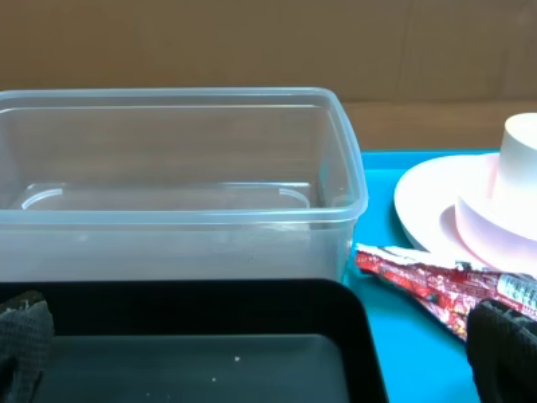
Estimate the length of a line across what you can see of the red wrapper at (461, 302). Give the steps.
True size ≈ 4.5 cm
Endpoints: (455, 333), (470, 263)
Size in the image = √((470 − 455)² + (333 − 263)²) = 72 px
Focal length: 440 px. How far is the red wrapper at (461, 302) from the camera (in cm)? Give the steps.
Depth = focal length × true size / size in the image = 440 × 4.5 / 72 = 27.5 cm
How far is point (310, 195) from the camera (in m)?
0.417
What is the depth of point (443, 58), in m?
0.576
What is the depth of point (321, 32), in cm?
56.6
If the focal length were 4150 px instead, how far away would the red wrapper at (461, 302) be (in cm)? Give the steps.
Depth = focal length × true size / size in the image = 4150 × 4.5 / 72 = 259.4 cm
